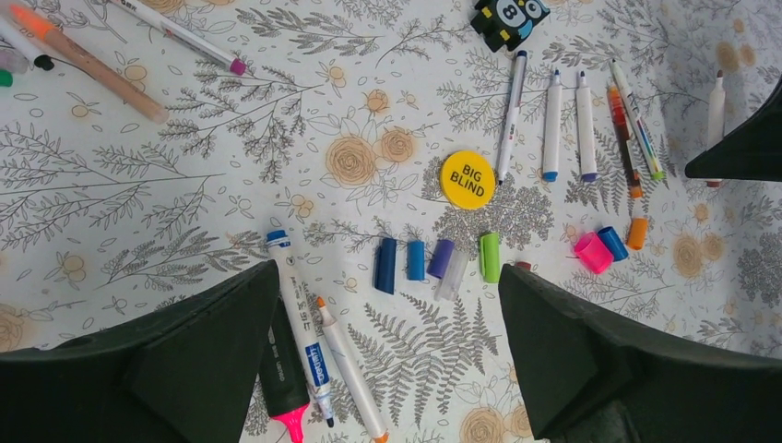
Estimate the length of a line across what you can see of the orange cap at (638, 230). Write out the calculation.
Real span: about 3.2 cm
Edge pixels: (634, 249), (641, 218)
Apparent span = sqrt((641 - 634)^2 + (249 - 218)^2) = 32 px
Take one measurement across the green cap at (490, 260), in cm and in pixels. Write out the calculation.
Real span: about 4.0 cm
Edge pixels: (489, 233), (491, 282)
Apparent span = sqrt((491 - 489)^2 + (282 - 233)^2) = 49 px
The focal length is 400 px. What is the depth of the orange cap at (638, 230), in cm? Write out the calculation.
Distance = focal length * real span / apparent span = 400 * 3.2 / 32 = 40.0 cm
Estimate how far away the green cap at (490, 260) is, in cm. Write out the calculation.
Distance = focal length * real span / apparent span = 400 * 4.0 / 49 = 32.7 cm
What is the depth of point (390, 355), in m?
0.297
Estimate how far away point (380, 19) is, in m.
0.331
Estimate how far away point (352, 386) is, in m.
0.275
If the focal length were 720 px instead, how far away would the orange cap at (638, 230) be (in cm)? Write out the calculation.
Distance = focal length * real span / apparent span = 720 * 3.2 / 32 = 72.0 cm
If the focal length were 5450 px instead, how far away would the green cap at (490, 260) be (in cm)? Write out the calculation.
Distance = focal length * real span / apparent span = 5450 * 4.0 / 49 = 444.9 cm
